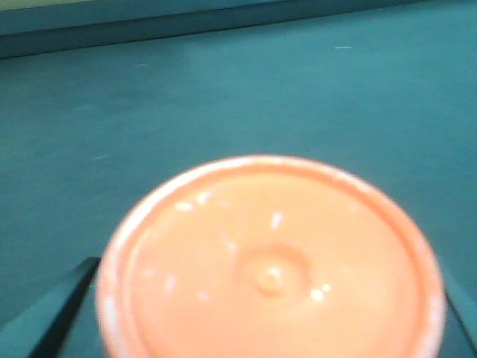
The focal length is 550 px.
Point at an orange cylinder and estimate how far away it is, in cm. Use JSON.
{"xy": [269, 292], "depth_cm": 8.8}
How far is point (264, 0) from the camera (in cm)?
85.4
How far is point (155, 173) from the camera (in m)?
0.635
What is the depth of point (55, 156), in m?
0.664
